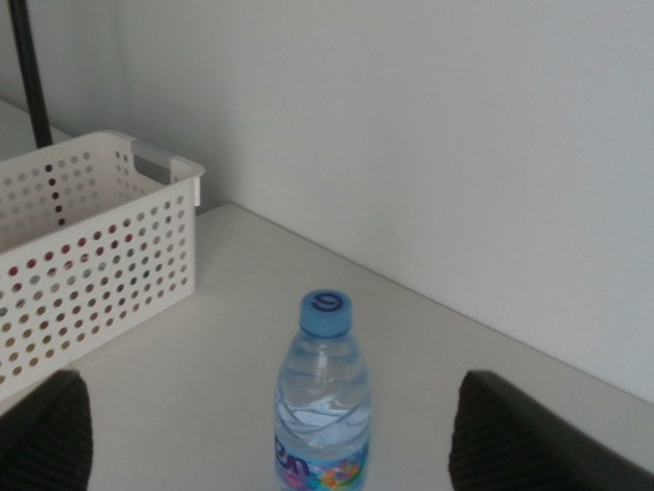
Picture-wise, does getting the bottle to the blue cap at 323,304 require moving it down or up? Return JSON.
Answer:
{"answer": "up"}
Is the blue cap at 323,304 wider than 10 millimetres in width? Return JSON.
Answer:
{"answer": true}
